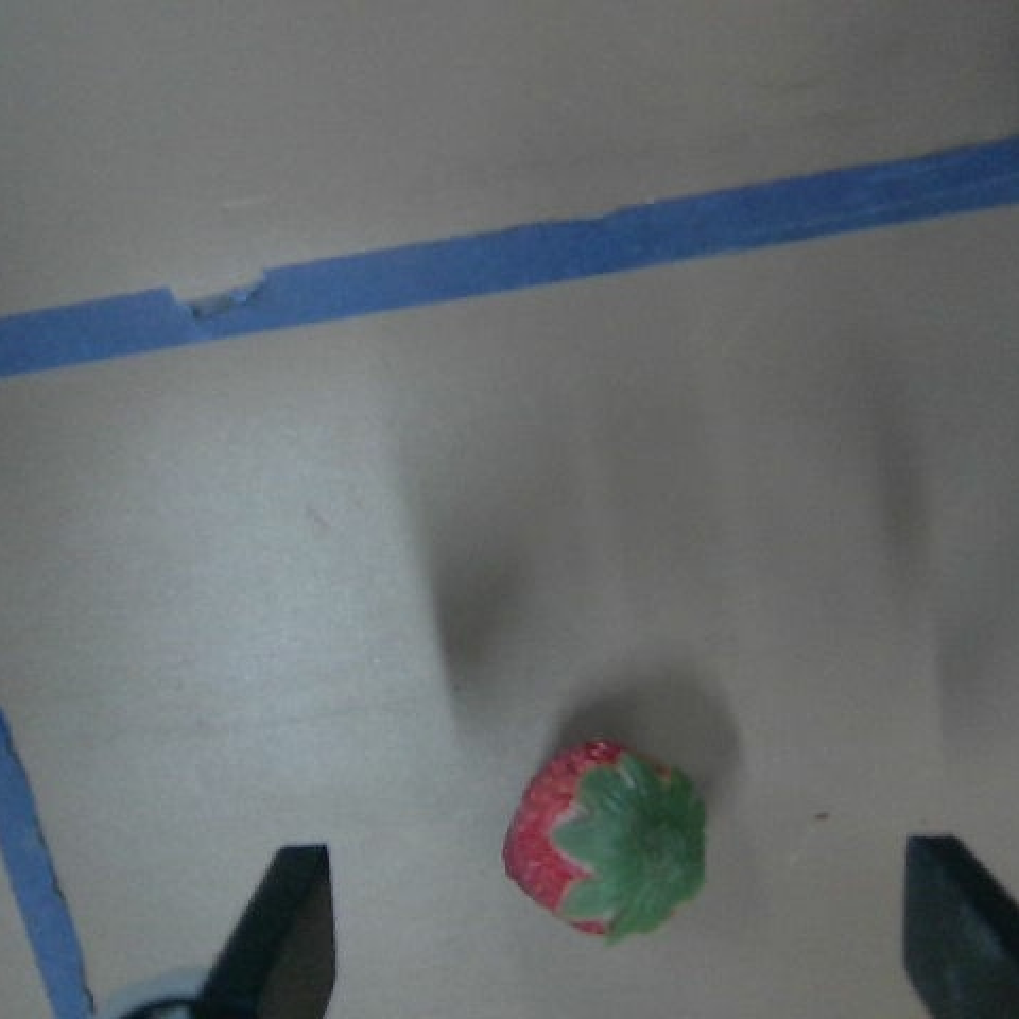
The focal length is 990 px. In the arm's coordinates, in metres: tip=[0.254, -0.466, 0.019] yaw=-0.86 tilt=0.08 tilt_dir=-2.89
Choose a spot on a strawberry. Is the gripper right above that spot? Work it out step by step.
Strawberry: pixel (603, 848)
Going straight down, the gripper lands at: (612, 867)
Offset right in the picture ~ -0.001 m
Offset up in the picture ~ 0.005 m
Picture right, in the arm's axes = (cos(yaw), sin(yaw)) = (cos(-0.86), sin(-0.86)) = (0.652, -0.758)
Picture up, in the arm's axes = (-sin(yaw), cos(yaw)) = (0.758, 0.652)
Move = offset right * picture right + offset up * picture up = -0.001 * (0.652, -0.758) + 0.005 * (0.758, 0.652) = (0.003, 0.004) m
Goal = tip + move = (0.254, -0.466) + (0.003, 0.004) = (0.257, -0.462) m
Length of the move = sqrt(0.003**2 + 0.004**2) = 0.005 m
Lined up (within 0.02 m)? 0.005 < 0.02, so yes
